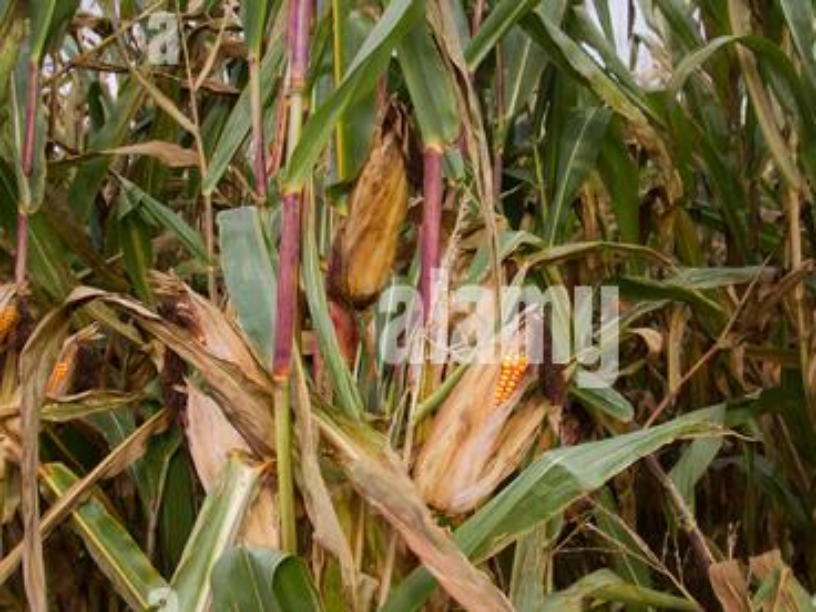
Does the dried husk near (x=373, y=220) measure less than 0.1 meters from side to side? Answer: yes
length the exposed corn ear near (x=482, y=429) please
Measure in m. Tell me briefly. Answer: About 0.22 meters, I think.
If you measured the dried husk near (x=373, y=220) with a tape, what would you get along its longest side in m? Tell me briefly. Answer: It comes to about 0.22 meters.
